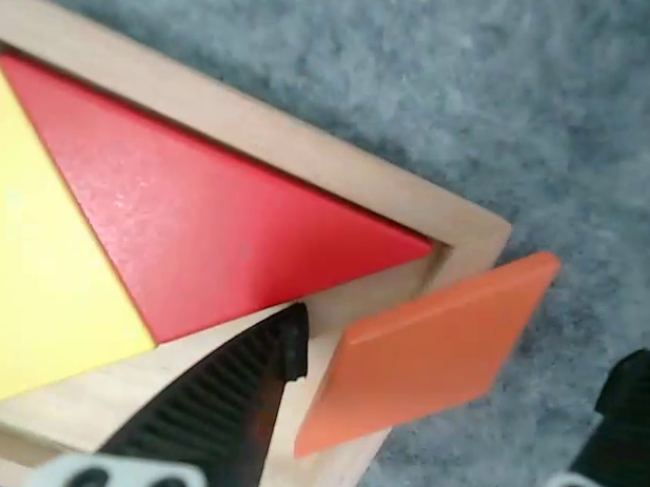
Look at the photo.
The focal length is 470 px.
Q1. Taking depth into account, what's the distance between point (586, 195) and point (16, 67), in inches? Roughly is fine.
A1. 5 inches.

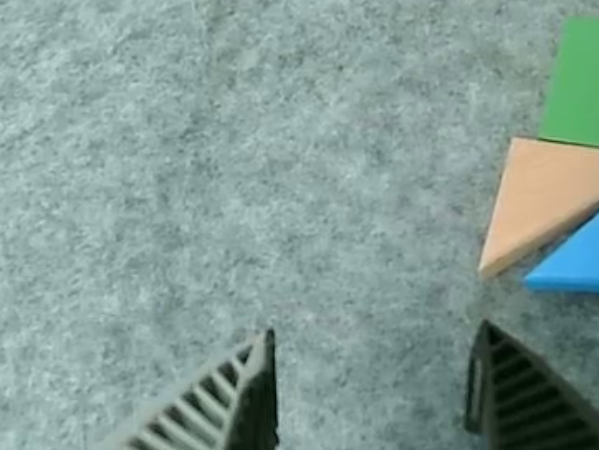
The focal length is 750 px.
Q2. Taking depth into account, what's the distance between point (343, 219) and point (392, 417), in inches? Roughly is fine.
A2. 2 inches.

